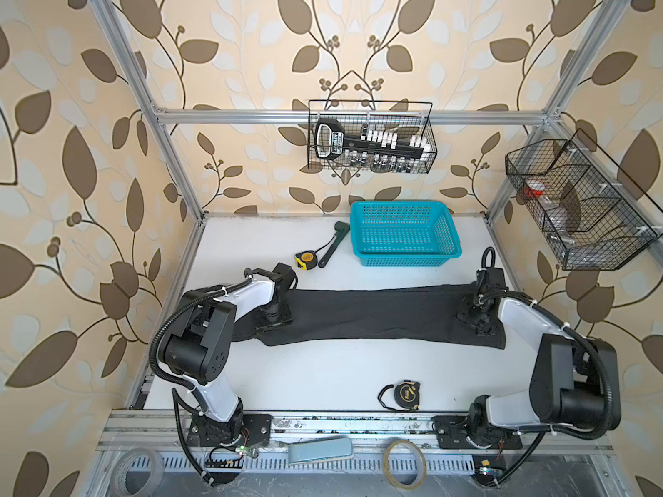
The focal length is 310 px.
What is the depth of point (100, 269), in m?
0.741
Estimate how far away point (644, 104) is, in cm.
67.1
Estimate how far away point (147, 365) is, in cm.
91.0
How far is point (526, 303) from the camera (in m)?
0.600
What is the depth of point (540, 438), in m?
0.698
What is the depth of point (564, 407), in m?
0.434
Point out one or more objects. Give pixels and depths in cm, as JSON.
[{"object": "dark green handled tool", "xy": [341, 228], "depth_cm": 116.7}, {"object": "side black wire basket", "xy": [590, 214], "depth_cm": 75.0}, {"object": "clear tape roll", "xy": [118, 470], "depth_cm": 67.9}, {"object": "black tape measure with strap", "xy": [407, 394], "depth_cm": 78.5}, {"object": "brown tape ring", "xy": [421, 458], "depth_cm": 68.2}, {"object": "yellow black tape measure", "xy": [306, 260], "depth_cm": 105.8}]
